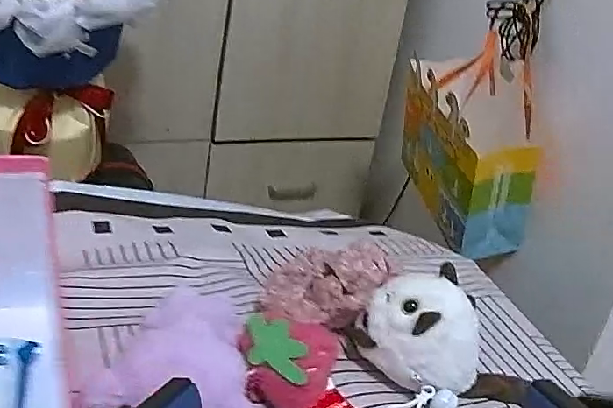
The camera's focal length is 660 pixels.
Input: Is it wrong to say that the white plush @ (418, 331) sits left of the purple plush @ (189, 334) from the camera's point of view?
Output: yes
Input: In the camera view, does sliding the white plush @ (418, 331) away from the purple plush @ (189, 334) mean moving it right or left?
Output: right
